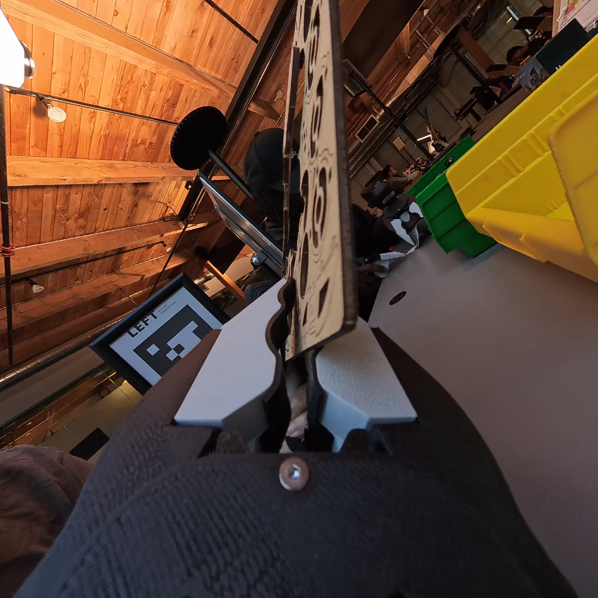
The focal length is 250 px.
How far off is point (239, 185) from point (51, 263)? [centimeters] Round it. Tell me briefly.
Approximately 313 centimeters.

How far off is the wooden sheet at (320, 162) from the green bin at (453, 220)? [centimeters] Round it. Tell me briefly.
Approximately 31 centimeters.

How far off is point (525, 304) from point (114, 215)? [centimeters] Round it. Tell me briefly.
Approximately 470 centimeters.

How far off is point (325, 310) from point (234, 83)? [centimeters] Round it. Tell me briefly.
Approximately 463 centimeters.

